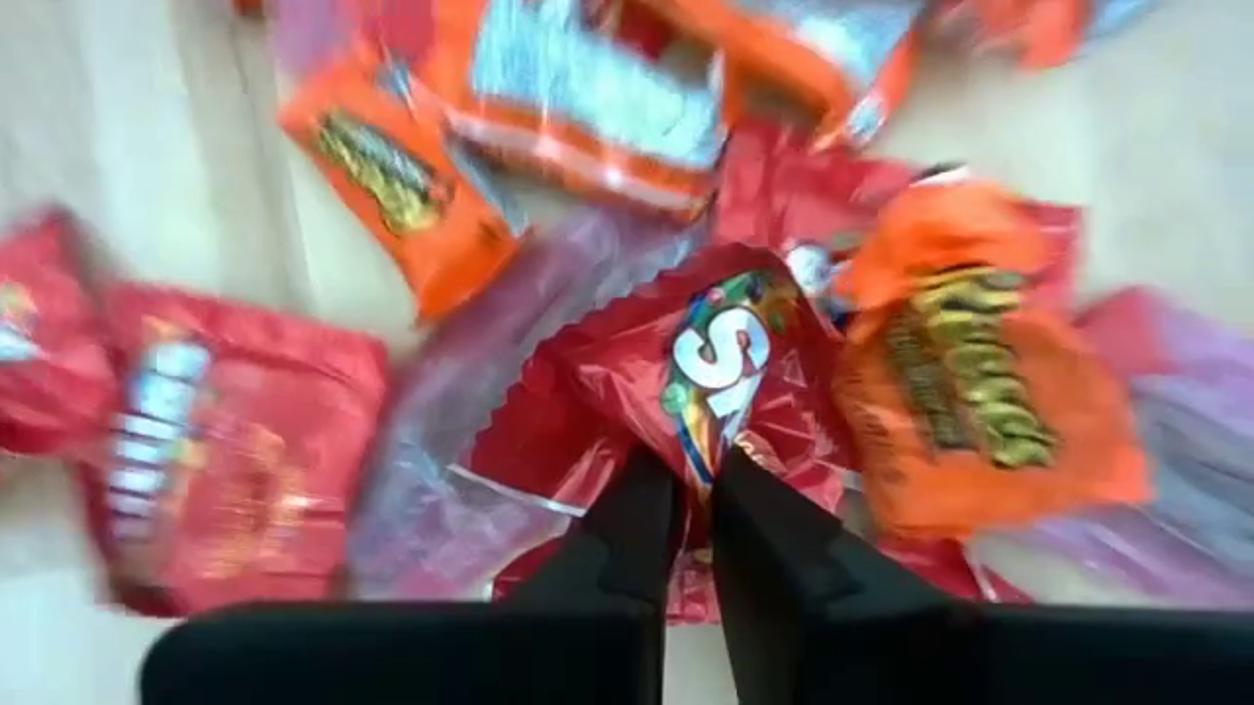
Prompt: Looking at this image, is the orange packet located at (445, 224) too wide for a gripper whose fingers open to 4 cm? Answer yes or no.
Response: no

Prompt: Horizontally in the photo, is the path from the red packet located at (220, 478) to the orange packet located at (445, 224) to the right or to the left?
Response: right

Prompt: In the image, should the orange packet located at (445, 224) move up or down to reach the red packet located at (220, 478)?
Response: down

